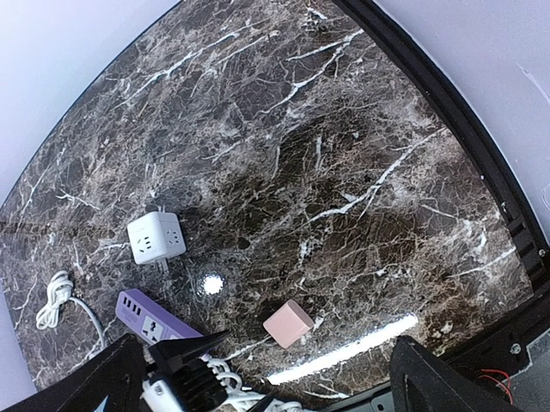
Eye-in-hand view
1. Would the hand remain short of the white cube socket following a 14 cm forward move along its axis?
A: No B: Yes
B
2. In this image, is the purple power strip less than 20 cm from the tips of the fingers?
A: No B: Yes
A
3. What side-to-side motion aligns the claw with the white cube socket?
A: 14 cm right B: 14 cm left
B
